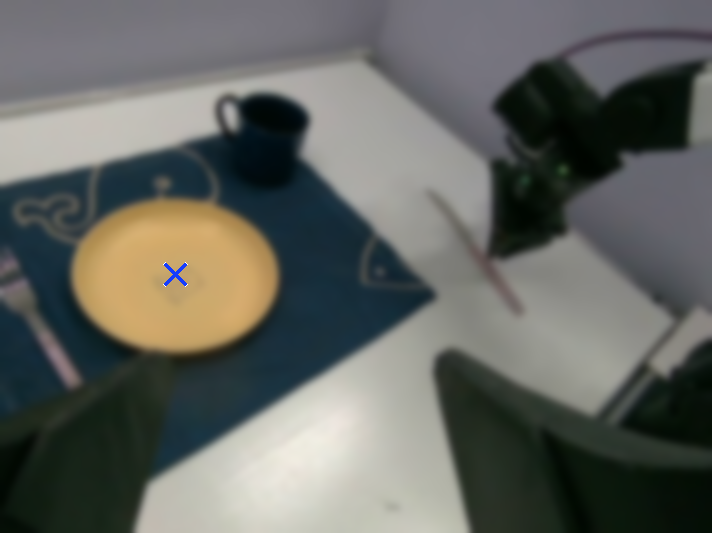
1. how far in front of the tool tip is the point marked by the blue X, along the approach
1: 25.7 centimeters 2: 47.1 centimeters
1
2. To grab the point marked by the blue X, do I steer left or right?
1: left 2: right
1
